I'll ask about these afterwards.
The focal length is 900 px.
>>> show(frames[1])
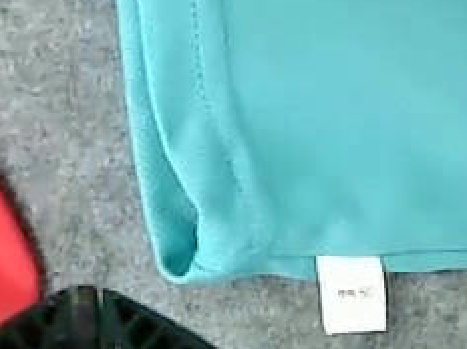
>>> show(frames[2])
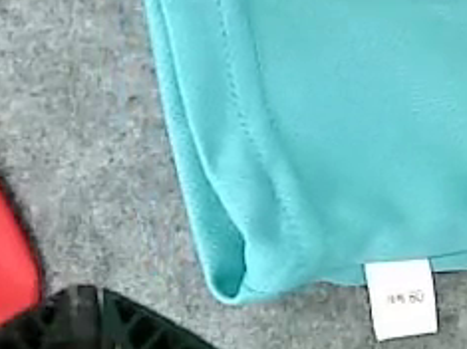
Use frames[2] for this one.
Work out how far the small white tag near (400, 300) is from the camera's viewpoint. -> approx. 21.2cm
